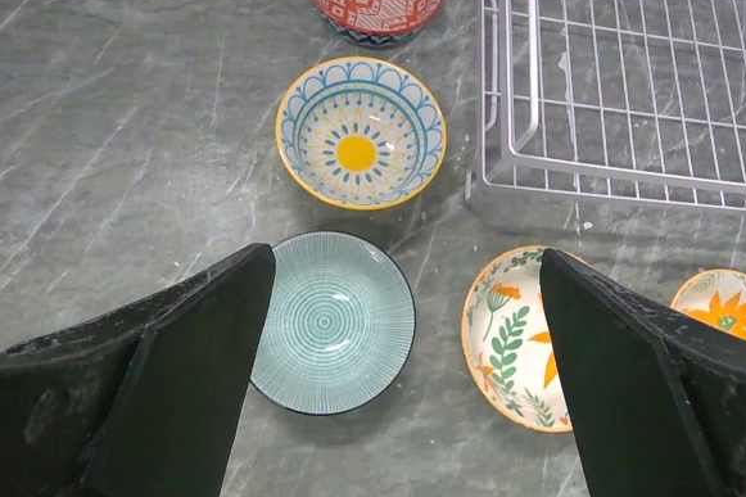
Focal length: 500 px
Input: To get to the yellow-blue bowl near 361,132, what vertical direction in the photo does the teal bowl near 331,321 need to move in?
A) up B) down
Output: A)
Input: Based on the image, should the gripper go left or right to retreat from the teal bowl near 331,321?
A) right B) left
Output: A)
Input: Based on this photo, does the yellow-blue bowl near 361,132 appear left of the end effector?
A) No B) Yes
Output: B)
